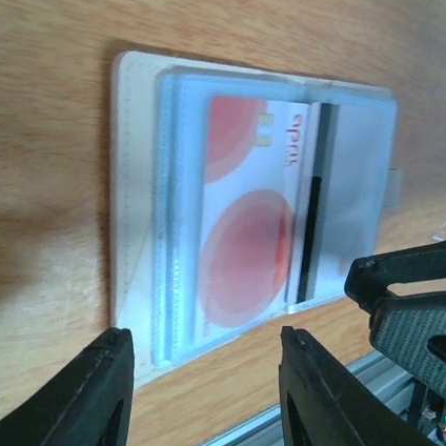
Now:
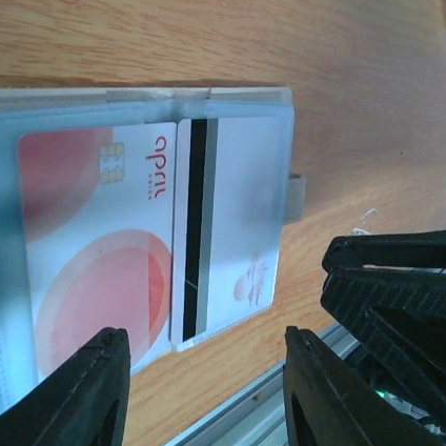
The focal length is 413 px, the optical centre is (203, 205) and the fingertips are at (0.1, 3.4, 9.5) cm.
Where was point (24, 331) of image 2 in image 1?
[192, 259]
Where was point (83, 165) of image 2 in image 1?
[246, 128]
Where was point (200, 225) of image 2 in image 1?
[317, 198]
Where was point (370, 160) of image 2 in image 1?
out of view
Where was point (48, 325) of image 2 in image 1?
[209, 257]
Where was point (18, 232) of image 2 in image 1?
[201, 173]
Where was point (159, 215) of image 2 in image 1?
[290, 182]
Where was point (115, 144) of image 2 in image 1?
[268, 115]
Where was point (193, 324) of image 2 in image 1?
[304, 289]
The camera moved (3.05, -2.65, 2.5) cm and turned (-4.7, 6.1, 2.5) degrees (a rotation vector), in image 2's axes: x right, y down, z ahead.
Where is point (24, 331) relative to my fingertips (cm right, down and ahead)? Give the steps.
In image 1: (192, 259)
Lens distortion: small
With the camera's turn undone = (192, 259) rotated by (4.7, -6.1, -2.5) degrees = (150, 227)
Disparity in x = 150 - 24 = 126 px
Pixels from centre = 150 - 203 = -53 px
Depth = (focal length * move right - pixels from centre * move ahead) / disparity = (413 * 3.05 - (-53) * 2.5) / 126 = (1259.65 - (-132.5)) / 126 = 1392.15 / 126 = 11.0 cm
Right of the camera = (x - centre x) * depth / focal length = (24 - 203) * 11.0 / 413 = -4.8 cm
Down from the camera = (y - centre y) * depth / focal length = (331 - 205) * 11.0 / 413 = 3.4 cm
From the fingertips = (right, down, depth) - fingertips = (-4.8, 3.4, 11.0) - (0.1, 3.4, 9.5) = (-4.9, 0.0, 1.5) cm
Between the fingers? maybe
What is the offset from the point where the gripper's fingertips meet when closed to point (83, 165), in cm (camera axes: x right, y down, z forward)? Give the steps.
In image 1: (246, 128)
Lens distortion: small
With the camera's turn undone = (246, 128) rotated by (4.7, -6.1, -2.5) degrees = (198, 92)
Disparity in x = 198 - 83 = 115 px
Pixels from centre = 198 - 203 = -5 px
Depth = (focal length * move right - pixels from centre * move ahead) / disparity = (413 * 3.05 - (-5) * 2.5) / 115 = (1259.65 - (-12.5)) / 115 = 1272.15 / 115 = 11.1 cm
Right of the camera = (x - centre x) * depth / focal length = (83 - 203) * 11.1 / 413 = -3.2 cm
Down from the camera = (y - centre y) * depth / focal length = (165 - 205) * 11.1 / 413 = -1.1 cm
From the fingertips = (right, down, depth) - fingertips = (-3.2, -1.1, 11.1) - (0.1, 3.4, 9.5) = (-3.3, -4.5, 1.6) cm
Between the fingers? no
